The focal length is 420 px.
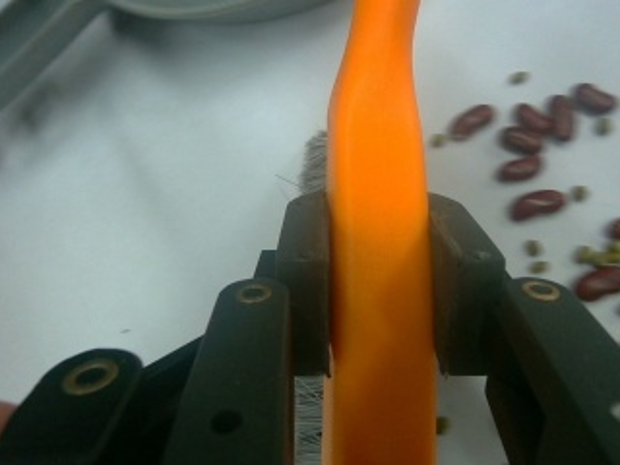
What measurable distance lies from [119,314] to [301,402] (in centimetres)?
8.9

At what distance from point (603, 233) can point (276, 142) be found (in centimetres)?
12.3

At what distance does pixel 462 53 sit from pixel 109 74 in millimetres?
166

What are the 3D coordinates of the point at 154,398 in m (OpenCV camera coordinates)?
(-0.023, 0.025, 0.065)

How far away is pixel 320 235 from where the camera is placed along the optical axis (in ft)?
0.272

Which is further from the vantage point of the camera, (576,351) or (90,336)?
(90,336)

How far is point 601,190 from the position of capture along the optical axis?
13.0 centimetres

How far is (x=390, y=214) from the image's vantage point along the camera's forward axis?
81mm

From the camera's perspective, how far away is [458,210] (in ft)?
0.300

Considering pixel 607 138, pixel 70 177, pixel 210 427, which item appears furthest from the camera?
pixel 70 177

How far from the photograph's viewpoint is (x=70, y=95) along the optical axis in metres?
0.218

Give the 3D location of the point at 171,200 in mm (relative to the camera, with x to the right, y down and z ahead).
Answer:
(-59, -14, 185)

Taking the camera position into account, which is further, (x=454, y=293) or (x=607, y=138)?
(x=607, y=138)

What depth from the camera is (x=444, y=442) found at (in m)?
0.129

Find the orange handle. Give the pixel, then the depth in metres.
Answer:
[376,194], 0.080 metres

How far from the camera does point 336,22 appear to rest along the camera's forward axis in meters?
0.178

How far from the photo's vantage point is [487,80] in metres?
0.151

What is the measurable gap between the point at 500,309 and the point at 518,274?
71 mm
